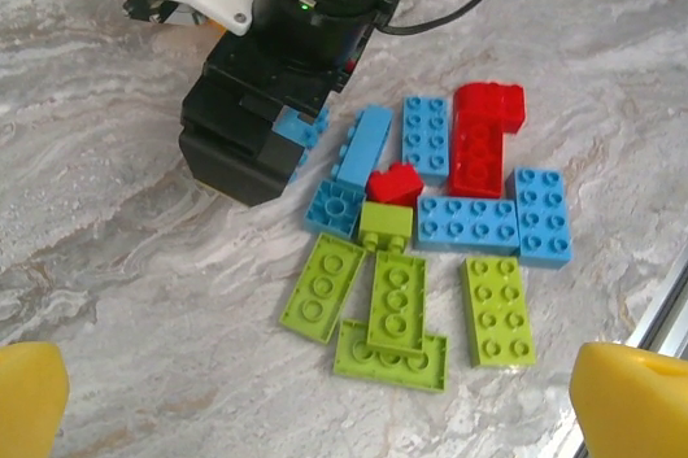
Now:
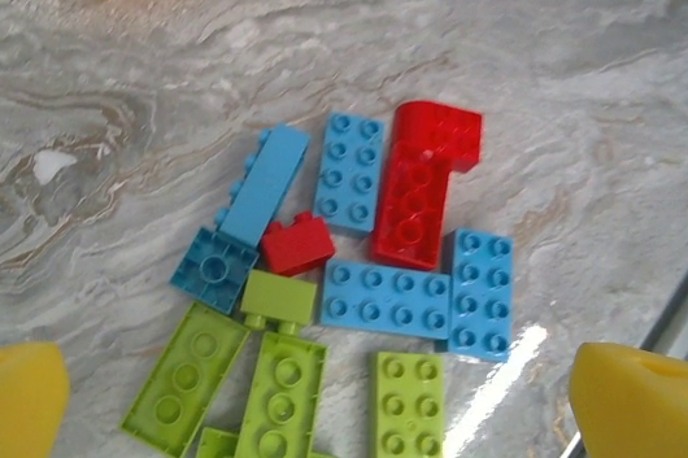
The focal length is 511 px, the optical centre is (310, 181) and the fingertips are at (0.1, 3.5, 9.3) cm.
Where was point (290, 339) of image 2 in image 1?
[396, 257]
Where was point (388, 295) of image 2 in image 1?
[468, 216]
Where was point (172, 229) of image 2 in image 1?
[297, 191]
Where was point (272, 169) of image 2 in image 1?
[368, 136]
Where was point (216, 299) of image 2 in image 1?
[339, 226]
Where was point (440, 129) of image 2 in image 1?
[491, 99]
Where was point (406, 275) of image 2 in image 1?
[480, 202]
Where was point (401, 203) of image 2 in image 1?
[468, 152]
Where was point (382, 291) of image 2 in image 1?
[463, 214]
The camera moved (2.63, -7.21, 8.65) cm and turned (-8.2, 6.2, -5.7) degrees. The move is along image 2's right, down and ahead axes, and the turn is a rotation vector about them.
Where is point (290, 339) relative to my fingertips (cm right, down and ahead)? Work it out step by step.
Same point in image 1: (396, 257)
Lens distortion: small
Without the rotation = (396, 257) rotated by (8.2, -6.2, 5.7) degrees = (335, 188)
Disparity in y = 188 − 339 = -151 px
Pixels from centre = 188 − 181 = 7 px
Depth = (focal length × move down − pixels from centre × move ahead) ÷ disparity = (511 × (-7.21) − 7 × 8.65) ÷ (-151) = (-3684.31 − 60.55) ÷ (-151) = -3744.86 ÷ (-151) = 24.8 cm
Right of the camera = (x − centre x) × depth ÷ focal length = (290 − 310) × 24.8 ÷ 511 = -1.0 cm
Down from the camera = (y − centre y) × depth ÷ focal length = (339 − 181) × 24.8 ÷ 511 = 7.7 cm
From the fingertips = (right, down, depth) − fingertips = (-1.0, 7.7, 24.8) − (0.1, 3.5, 9.3) = (-1.1, 4.2, 15.5) cm
Between the fingers? no
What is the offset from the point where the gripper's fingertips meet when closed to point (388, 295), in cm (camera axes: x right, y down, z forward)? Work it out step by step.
Same point in image 1: (468, 216)
Lens distortion: small
Without the rotation = (468, 216) rotated by (8.2, -6.2, 5.7) degrees = (408, 155)
Disparity in y = 155 − 295 = -140 px
Pixels from centre = 155 − 181 = -26 px
Depth = (focal length × move down − pixels from centre × move ahead) ÷ disparity = (511 × (-7.21) − (-26) × 8.65) ÷ (-140) = (-3684.31 − (-224.9)) ÷ (-140) = -3459.41 ÷ (-140) = 24.7 cm
Right of the camera = (x − centre x) × depth ÷ focal length = (388 − 310) × 24.7 ÷ 511 = 3.8 cm
Down from the camera = (y − centre y) × depth ÷ focal length = (295 − 181) × 24.7 ÷ 511 = 5.5 cm
From the fingertips = (right, down, depth) − fingertips = (3.8, 5.5, 24.7) − (0.1, 3.5, 9.3) = (3.7, 2.0, 15.4) cm
Between the fingers? no
